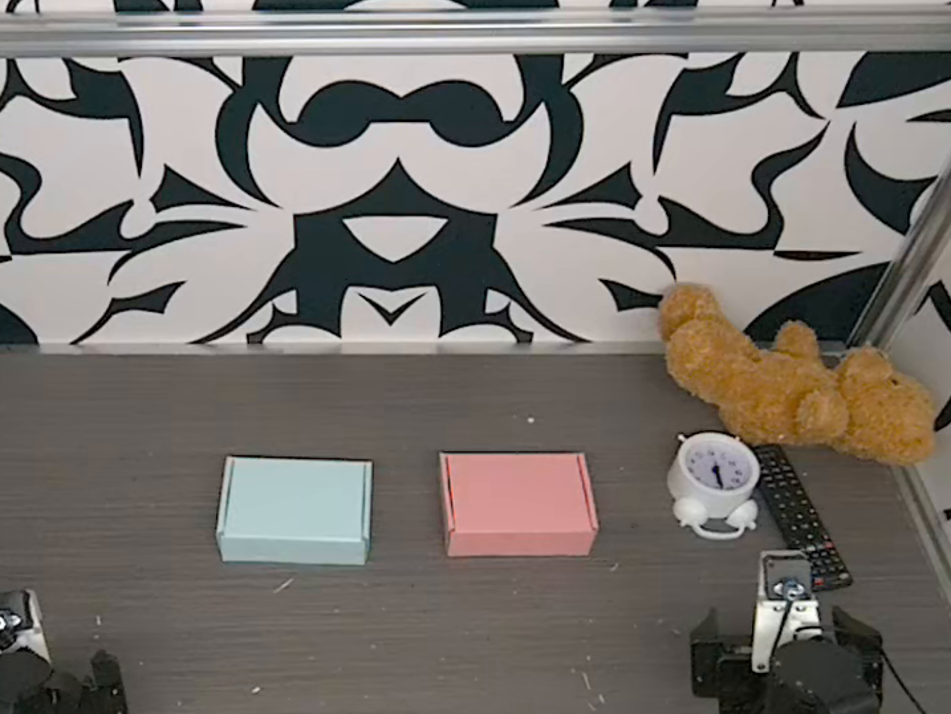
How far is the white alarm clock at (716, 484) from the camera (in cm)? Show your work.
True size ≈ 12.6 cm
Edge pixels: (716, 429), (716, 540)
Size in the image = 540 − 429 = 111 px
Focal length ≈ 1010 px
Distance = focal length × true size ÷ size in the image = 1010 × 12.6 ÷ 111 = 114.6 cm
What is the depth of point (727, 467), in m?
1.096
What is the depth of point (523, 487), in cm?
105.3
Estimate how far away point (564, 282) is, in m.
1.223
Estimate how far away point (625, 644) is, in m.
0.994
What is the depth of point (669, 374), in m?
1.089
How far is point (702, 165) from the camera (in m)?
1.100
